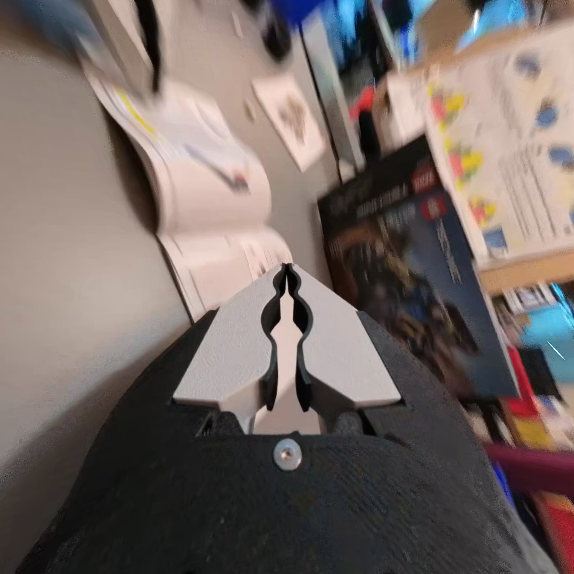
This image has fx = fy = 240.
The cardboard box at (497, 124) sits 32 centimeters from the camera.
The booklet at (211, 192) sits 17 centimeters from the camera.
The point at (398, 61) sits 160 centimeters from the camera.
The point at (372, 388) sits 7 centimeters from the camera.
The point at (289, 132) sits 32 centimeters from the camera.
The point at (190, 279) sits 16 centimeters from the camera.
